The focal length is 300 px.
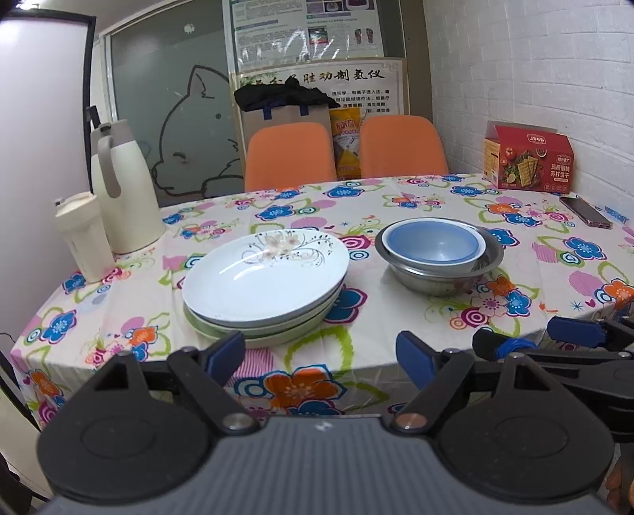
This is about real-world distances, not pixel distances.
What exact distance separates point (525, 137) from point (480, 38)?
1.980ft

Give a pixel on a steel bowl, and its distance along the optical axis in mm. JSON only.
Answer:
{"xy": [440, 279], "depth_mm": 253}

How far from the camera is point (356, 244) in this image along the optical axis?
0.416 m

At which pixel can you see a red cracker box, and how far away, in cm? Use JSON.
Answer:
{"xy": [529, 159], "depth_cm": 54.4}

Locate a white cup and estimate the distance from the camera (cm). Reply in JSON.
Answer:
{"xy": [83, 236], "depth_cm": 35.2}

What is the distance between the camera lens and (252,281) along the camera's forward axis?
0.327 meters

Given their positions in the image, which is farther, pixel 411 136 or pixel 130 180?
pixel 411 136

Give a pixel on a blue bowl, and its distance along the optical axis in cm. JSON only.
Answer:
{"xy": [434, 244], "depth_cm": 34.4}

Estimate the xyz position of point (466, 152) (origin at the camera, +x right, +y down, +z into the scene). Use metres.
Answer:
(0.619, -0.495, 1.148)

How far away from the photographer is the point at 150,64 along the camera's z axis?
1.210 m

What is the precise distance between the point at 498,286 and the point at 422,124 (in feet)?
3.332

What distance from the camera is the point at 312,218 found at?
1.712 feet

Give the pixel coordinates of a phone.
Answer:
[587,212]

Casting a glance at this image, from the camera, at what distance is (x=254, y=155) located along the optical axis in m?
1.085

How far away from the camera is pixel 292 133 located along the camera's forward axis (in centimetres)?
106.2

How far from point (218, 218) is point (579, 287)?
0.639 m

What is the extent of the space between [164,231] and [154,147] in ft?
4.379

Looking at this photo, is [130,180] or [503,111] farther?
[503,111]

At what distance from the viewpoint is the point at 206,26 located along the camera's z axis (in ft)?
3.706

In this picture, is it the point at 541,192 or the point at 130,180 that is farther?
the point at 541,192

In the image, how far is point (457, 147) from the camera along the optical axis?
1217 millimetres

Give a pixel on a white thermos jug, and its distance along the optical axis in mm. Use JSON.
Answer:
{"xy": [119, 186], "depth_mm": 402}

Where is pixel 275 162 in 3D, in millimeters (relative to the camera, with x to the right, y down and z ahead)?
(-200, -391, 1084)
